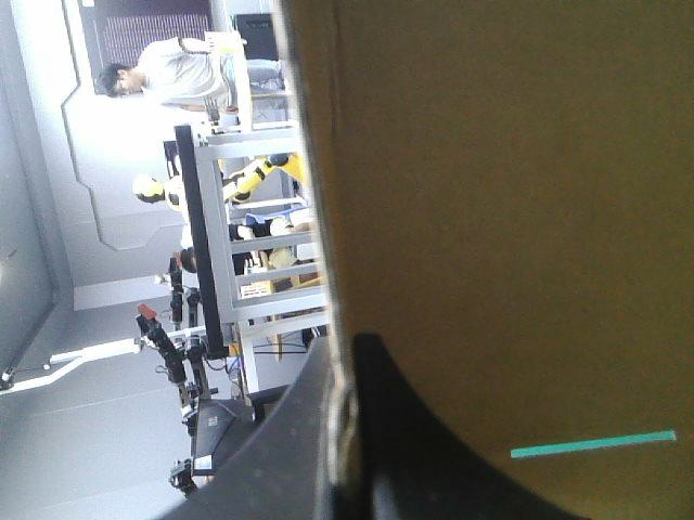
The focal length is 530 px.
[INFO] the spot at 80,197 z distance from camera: 4.577 metres
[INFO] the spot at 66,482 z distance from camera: 3.083 metres
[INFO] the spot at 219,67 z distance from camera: 4.050 metres
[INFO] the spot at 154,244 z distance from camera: 4.855 metres
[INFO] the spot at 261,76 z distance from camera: 4.125 metres
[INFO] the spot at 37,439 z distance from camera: 3.405 metres
